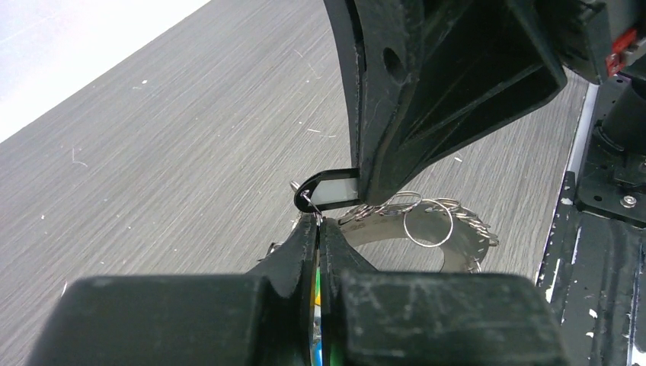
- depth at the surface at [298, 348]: 6.1 centimeters.
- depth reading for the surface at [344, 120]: 41.2 centimeters.
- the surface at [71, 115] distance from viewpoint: 51.1 centimeters.
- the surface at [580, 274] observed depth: 26.0 centimeters.
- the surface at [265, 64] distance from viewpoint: 51.8 centimeters.
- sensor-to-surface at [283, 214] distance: 33.8 centimeters.
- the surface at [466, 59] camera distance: 9.2 centimeters.
